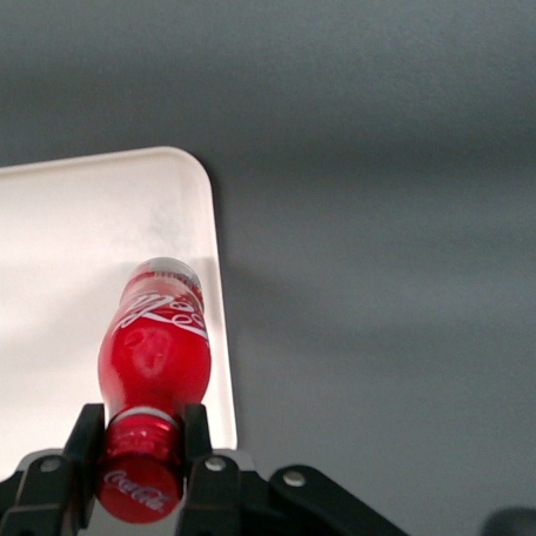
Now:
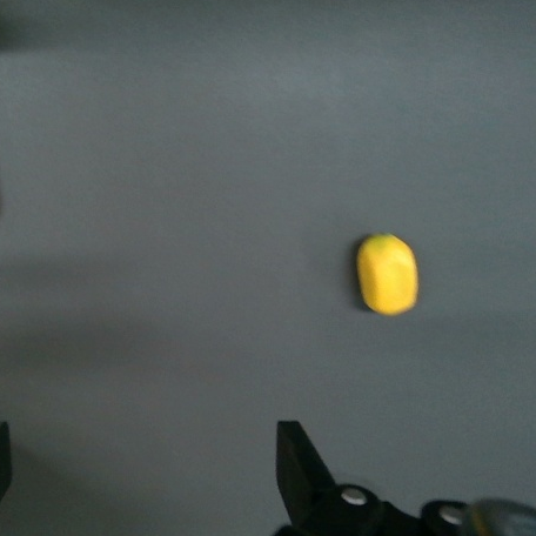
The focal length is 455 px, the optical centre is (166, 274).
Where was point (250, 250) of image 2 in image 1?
out of view
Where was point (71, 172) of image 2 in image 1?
[336, 400]
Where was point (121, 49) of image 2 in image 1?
[409, 264]
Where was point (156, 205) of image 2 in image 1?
[440, 435]
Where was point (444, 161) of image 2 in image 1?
out of view
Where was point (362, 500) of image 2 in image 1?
on the gripper
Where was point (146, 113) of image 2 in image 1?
[434, 333]
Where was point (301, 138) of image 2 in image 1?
out of view
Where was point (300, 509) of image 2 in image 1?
on the gripper
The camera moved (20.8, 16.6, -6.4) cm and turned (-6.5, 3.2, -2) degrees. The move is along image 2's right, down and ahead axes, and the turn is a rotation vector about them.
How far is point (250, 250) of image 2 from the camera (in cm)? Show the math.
In image 1: out of view, so can't triangulate
Depth ≈ 46.8 cm
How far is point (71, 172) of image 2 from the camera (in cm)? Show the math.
In image 1: (336, 400)
Lens distortion: small
Without the rotation = (336, 400) rotated by (6.5, -3.2, 2) degrees = (300, 349)
Disparity in x = 300 - 71 = 229 px
Pixels from centre = 300 - 166 = 134 px
Depth = (focal length * move right - pixels from centre * move ahead) / disparity = (455 * 20.8 - 134 * (-6.4)) / 229 = (9464 - (-857.6)) / 229 = 10321.6 / 229 = 45.1 cm
